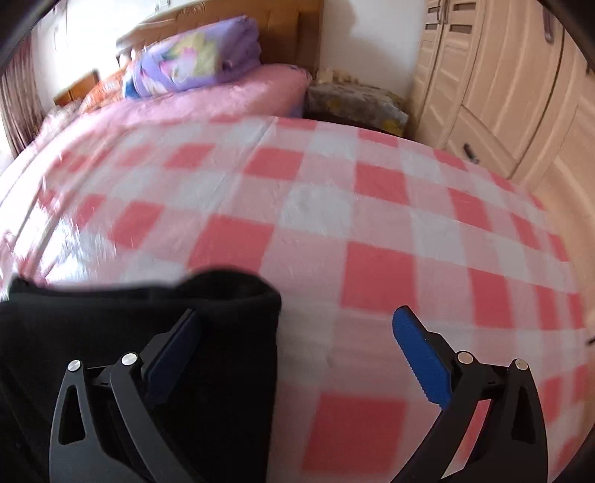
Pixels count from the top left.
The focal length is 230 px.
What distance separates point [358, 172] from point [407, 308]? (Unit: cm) That's roughly 15.9 centimeters.
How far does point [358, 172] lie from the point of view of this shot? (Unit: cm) About 22.0 centimeters from the camera.
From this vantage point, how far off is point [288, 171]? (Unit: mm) 217 millimeters.
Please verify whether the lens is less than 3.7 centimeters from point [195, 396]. Nope
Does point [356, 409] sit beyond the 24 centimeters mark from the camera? Nope
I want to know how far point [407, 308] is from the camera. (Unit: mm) The depth is 101 millimeters.
